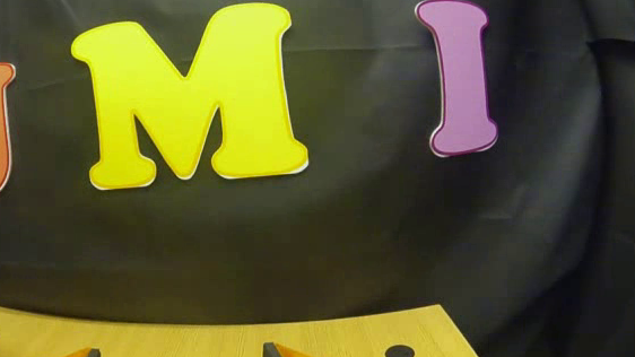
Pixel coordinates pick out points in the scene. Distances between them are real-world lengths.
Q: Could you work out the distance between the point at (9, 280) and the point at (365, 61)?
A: 0.847 meters
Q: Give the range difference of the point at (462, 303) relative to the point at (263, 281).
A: 0.127 meters
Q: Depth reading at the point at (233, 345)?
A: 0.609 meters
